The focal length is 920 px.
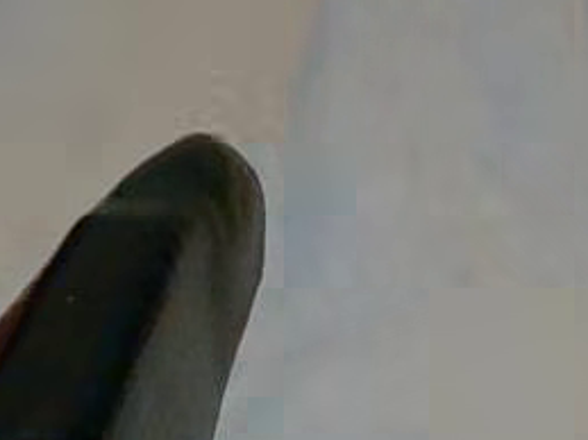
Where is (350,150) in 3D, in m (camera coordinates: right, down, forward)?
(0.028, -0.034, 0.455)

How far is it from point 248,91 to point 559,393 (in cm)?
25.5

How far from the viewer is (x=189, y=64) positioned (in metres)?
0.536

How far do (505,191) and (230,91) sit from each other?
16.7cm

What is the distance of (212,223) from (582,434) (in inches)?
9.95

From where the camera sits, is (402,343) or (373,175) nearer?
(402,343)

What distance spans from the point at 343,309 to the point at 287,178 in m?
0.095

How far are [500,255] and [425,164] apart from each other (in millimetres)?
74

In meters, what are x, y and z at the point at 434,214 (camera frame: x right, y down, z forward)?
(0.063, -0.002, 0.408)

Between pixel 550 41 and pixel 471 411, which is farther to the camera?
pixel 550 41

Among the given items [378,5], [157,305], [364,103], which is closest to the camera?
[157,305]

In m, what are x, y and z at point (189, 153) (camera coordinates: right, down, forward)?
(-0.011, -0.007, 0.101)

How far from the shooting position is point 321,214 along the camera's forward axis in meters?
0.411

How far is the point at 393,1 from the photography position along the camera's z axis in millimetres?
605

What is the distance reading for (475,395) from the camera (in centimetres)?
32.3

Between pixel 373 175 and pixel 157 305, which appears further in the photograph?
pixel 373 175

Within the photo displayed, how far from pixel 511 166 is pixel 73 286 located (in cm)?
38.4

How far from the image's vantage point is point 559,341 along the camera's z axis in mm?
342

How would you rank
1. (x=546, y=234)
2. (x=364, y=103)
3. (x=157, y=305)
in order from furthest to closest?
(x=364, y=103) → (x=546, y=234) → (x=157, y=305)

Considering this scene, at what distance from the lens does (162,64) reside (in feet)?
1.762

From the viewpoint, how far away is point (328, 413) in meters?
0.321

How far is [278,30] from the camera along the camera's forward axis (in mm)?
571

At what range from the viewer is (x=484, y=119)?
1.563ft
